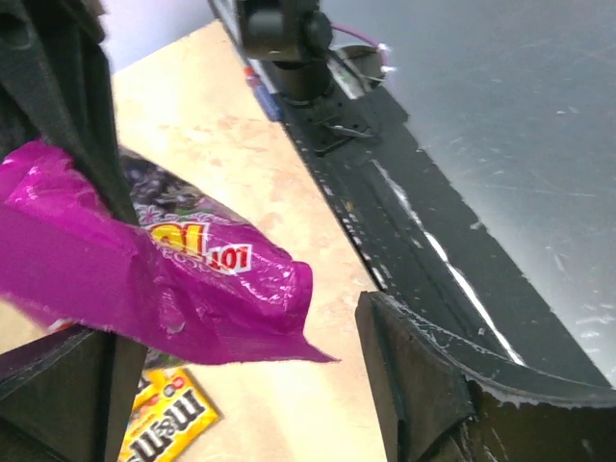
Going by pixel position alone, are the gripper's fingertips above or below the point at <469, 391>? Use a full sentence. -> In the photo, the gripper's fingertips are above the point at <469, 391>.
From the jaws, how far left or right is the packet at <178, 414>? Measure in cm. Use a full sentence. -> The lateral offset of the packet at <178, 414> from the gripper fingertips is 8.1 centimeters left.
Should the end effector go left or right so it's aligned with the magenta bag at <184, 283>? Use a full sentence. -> The magenta bag at <184, 283> lies to the gripper's left.
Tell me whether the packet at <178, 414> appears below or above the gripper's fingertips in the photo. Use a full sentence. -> In the photo, the packet at <178, 414> is below the gripper's fingertips.
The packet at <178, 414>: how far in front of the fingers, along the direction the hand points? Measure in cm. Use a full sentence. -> The packet at <178, 414> lies ahead of the gripper tips, along the gripper axis, by 5.0 centimeters.
